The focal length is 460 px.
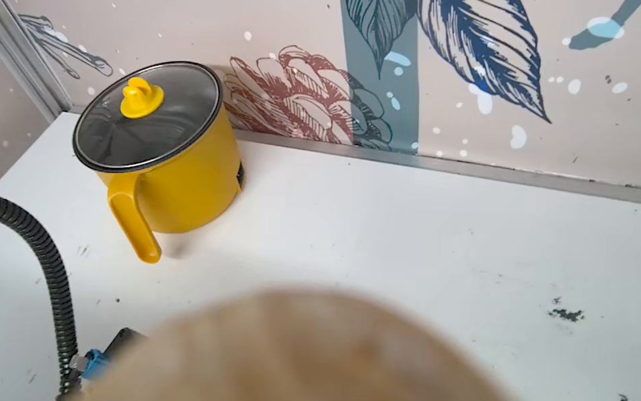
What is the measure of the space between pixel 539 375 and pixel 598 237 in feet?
0.508

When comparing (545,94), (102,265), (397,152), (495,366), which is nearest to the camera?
(495,366)

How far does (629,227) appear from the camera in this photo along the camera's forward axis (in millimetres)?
464

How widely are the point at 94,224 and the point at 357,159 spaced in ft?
1.157

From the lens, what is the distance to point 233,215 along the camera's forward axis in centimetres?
55.9

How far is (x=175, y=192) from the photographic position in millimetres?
492

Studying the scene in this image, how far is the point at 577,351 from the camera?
399mm

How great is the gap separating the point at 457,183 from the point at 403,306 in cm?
16.1

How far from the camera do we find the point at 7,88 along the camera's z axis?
73.7 cm

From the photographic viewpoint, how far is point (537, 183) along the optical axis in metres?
0.520

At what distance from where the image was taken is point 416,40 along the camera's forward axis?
50.2cm

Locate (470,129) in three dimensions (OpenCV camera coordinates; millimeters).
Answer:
(176, -77, 549)

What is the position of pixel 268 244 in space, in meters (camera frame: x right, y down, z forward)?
(-0.061, 0.048, 0.523)

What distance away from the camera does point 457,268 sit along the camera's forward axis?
0.465 meters

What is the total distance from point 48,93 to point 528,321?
0.805 metres

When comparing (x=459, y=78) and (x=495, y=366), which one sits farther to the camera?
(x=459, y=78)

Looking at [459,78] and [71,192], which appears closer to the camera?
[459,78]

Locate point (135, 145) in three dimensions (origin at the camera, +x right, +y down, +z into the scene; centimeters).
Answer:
(-19.2, -5.2, 46.9)

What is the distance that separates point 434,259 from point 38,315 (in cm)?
45.3

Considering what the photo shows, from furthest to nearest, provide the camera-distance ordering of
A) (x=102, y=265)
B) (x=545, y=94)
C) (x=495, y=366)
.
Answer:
(x=102, y=265) → (x=545, y=94) → (x=495, y=366)

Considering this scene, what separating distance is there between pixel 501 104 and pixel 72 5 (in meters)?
0.586

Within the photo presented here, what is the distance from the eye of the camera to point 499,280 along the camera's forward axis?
450mm

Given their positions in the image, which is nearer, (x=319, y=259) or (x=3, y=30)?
(x=319, y=259)
